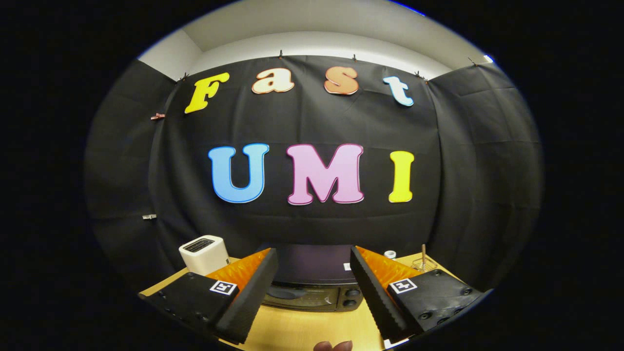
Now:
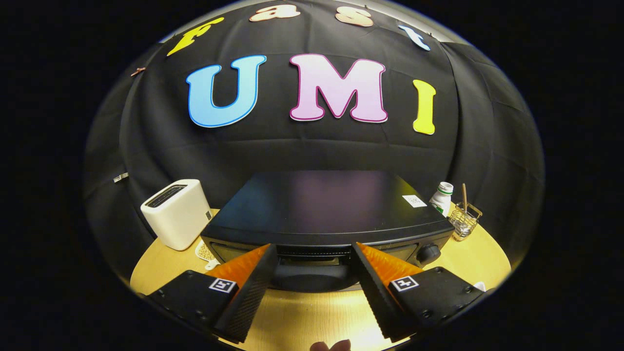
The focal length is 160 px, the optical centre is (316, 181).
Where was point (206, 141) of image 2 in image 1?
[227, 209]
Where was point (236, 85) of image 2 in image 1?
[248, 171]
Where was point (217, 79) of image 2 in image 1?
[233, 161]
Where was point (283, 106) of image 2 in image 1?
[283, 191]
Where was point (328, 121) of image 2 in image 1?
[316, 205]
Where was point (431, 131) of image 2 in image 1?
[407, 199]
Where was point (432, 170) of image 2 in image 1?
[411, 230]
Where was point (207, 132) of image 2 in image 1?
[227, 203]
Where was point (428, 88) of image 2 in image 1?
[405, 157]
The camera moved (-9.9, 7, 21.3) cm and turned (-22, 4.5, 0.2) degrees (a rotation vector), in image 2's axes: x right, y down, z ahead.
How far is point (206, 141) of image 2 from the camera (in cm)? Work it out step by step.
In image 1: (227, 209)
Lens distortion: too large to triangulate
Estimated depth ≈ 46.3 cm
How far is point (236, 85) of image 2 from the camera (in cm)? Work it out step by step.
In image 1: (248, 171)
Lens distortion: too large to triangulate
Estimated depth ≈ 39.6 cm
